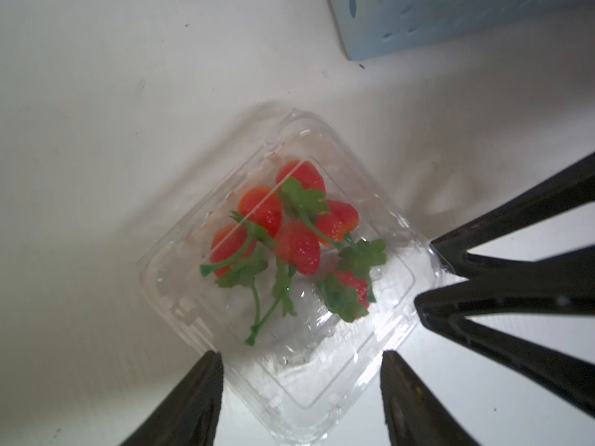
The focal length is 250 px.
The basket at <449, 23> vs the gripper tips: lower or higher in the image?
higher
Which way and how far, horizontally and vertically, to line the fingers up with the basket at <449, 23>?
83 mm to the right / 118 mm up
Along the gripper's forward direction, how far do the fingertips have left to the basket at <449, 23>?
111 mm
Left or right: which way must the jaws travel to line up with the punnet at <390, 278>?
right
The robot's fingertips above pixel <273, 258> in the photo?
no
